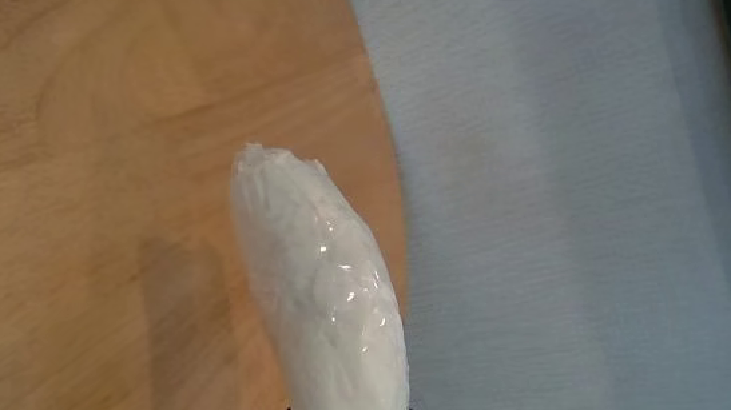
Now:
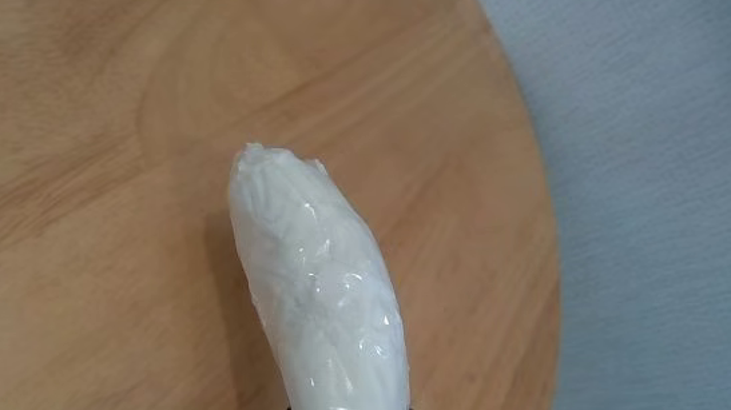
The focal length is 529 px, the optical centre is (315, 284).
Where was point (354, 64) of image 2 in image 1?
[256, 96]
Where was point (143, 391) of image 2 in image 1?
[6, 386]
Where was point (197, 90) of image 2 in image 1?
[104, 88]
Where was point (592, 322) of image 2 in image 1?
[424, 362]
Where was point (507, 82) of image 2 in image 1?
[384, 139]
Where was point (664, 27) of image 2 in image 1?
[511, 126]
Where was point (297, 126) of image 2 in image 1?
[196, 143]
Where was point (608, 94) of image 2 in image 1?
[463, 169]
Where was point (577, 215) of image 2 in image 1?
[425, 267]
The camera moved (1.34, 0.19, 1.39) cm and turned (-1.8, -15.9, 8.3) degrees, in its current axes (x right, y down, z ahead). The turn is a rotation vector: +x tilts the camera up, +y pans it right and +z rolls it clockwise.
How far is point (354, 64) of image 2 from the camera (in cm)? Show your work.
Same point in image 1: (256, 96)
Lens distortion: small
With the camera's turn undone = (256, 96) rotated by (1.8, 15.9, -8.3) degrees = (375, 77)
Shift in x = 375 - 354 = 21 px
Pixels from centre = 375 - 315 = 60 px
Depth = (focal length * move right - pixels from centre * move ahead) / shift = (529 * 1.34 - 60 * 1.39) / 21 = (708.86 - 83.4) / 21 = 625.46 / 21 = 29.8 cm
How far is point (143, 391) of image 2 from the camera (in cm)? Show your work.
Same point in image 1: (6, 386)
Lens distortion: small
With the camera's turn undone = (6, 386) rotated by (1.8, 15.9, -8.3) degrees = (194, 388)
Shift in x = 194 - 143 = 51 px
Pixels from centre = 194 - 315 = -121 px
Depth = (focal length * move right - pixels from centre * move ahead) / shift = (529 * 1.34 - (-121) * 1.39) / 51 = (708.86 - (-168.19)) / 51 = 877.05 / 51 = 17.2 cm
